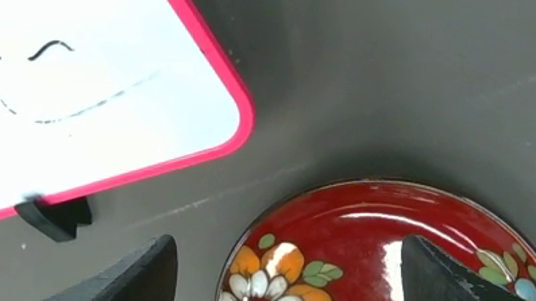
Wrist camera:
The sideways correction needed to align the end effector with the whiteboard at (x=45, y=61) is 9cm to the left.
From where the picture was taken, the whiteboard is about 19cm away.
